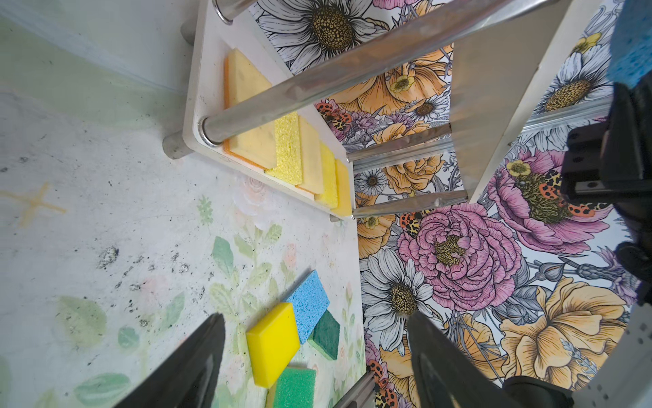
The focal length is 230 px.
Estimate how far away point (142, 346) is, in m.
0.21
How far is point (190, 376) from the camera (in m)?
0.07
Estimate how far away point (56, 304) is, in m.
0.17
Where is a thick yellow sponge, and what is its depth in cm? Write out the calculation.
Location: (327, 199)
Edges: (326, 146), (326, 206)
Span in the image = 206 - 146 = 60 px
Real span ~ 11.6 cm
Distance from the camera = focal length * real span / span in the image = 230 * 11.6 / 60 = 44.5 cm
